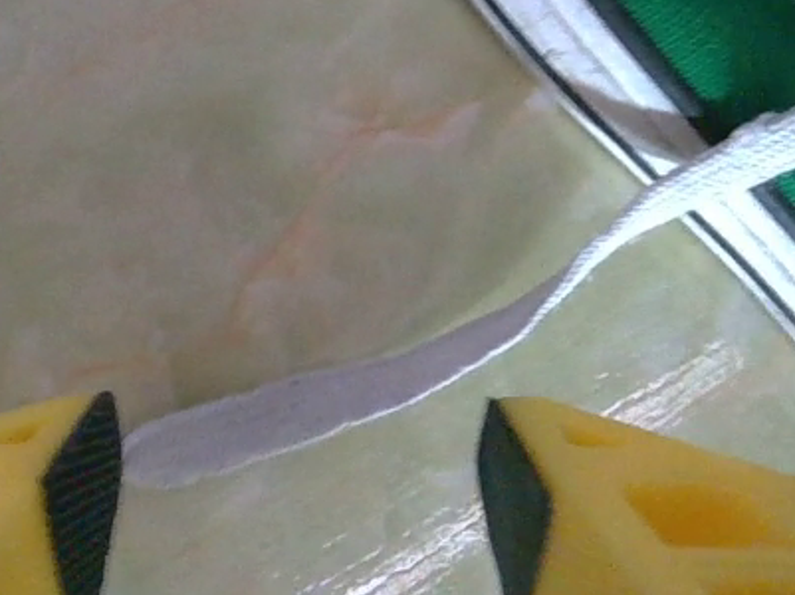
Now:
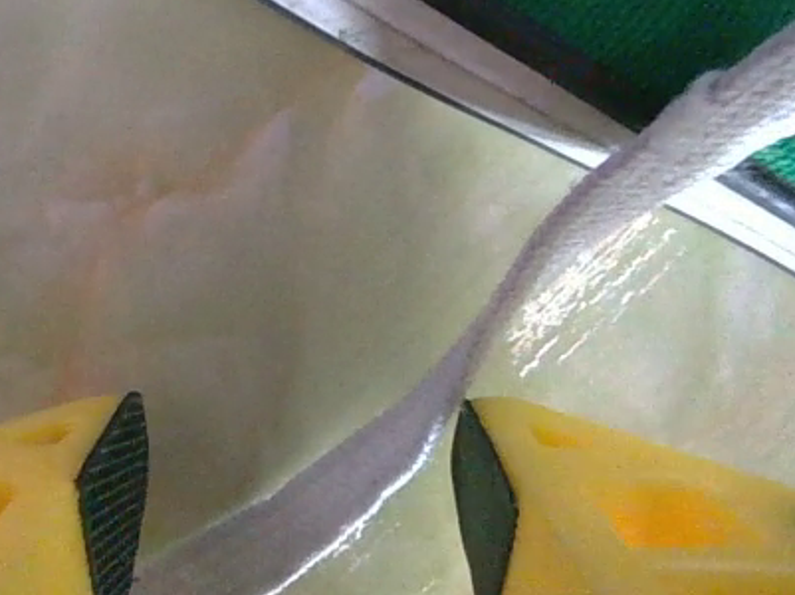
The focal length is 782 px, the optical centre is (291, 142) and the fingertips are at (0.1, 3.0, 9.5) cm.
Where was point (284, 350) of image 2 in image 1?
[436, 253]
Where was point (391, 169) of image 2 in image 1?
[534, 156]
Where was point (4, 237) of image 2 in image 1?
[286, 119]
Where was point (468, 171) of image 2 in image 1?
[580, 171]
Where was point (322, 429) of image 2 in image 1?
[446, 314]
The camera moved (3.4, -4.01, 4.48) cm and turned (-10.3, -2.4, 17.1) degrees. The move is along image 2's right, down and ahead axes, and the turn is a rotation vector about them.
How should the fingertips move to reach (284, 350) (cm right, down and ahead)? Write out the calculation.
Match in image 1: (436, 253)
Lens distortion: small
Without the rotation = (436, 253) rotated by (10.3, 2.4, -17.1) degrees = (475, 62)
Parallax in y = 62 - 350 = -288 px
Pixels from centre = 62 - 142 = -80 px
Depth = (focal length * move down - pixels from centre * move ahead) / parallax = (782 * (-4.01) - (-80) * 4.48) / (-288) = (-3135.82 - (-358.4)) / (-288) = -2777.42 / (-288) = 9.6 cm
Right of the camera = (x - centre x) * depth / focal length = (284 - 291) * 9.6 / 782 = -0.1 cm
Down from the camera = (y - centre y) * depth / focal length = (350 - 142) * 9.6 / 782 = 2.6 cm
From the fingertips = (right, down, depth) - fingertips = (-0.1, 2.6, 9.6) - (0.1, 3.0, 9.5) = (-0.2, -0.4, 0.1) cm
If I closed now, would that point be between the fingertips? yes
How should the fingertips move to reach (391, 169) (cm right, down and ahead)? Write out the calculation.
Match in image 1: (534, 156)
Lens distortion: small
Without the rotation = (534, 156) rotated by (10.3, 2.4, -17.1) degrees = (547, -65)
Parallax in y = -65 - 169 = -234 px
Pixels from centre = -65 - 142 = -207 px
Depth = (focal length * move down - pixels from centre * move ahead) / parallax = (782 * (-4.01) - (-207) * 4.48) / (-234) = (-3135.82 - (-927.36)) / (-234) = -2208.46 / (-234) = 9.4 cm
Right of the camera = (x - centre x) * depth / focal length = (391 - 291) * 9.4 / 782 = 1.2 cm
Down from the camera = (y - centre y) * depth / focal length = (169 - 142) * 9.4 / 782 = 0.3 cm
From the fingertips = (right, down, depth) - fingertips = (1.2, 0.3, 9.4) - (0.1, 3.0, 9.5) = (1.1, -2.7, -0.1) cm
If I closed now, would that point be between the fingertips? no
